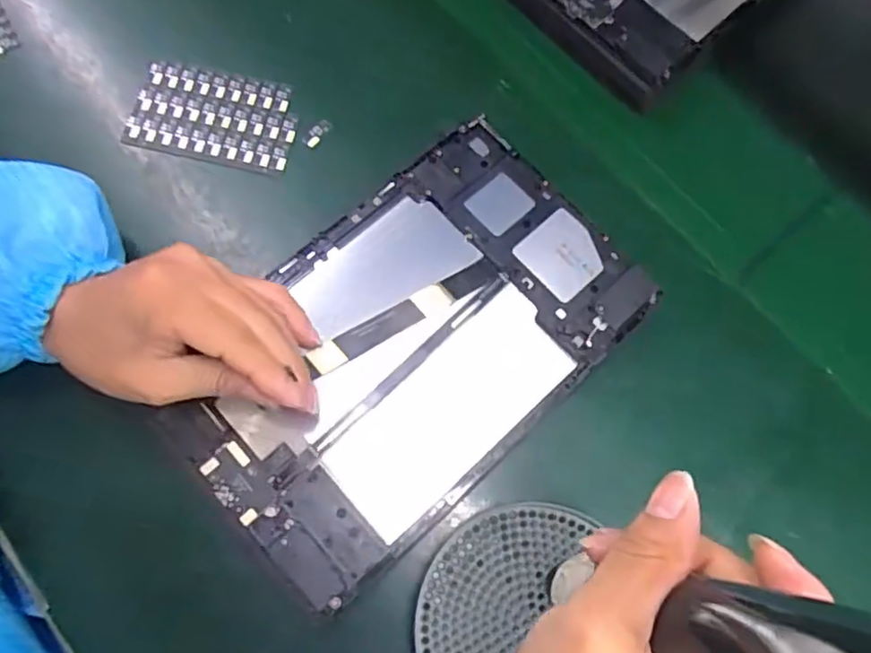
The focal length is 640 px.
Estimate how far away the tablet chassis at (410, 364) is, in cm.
33.5
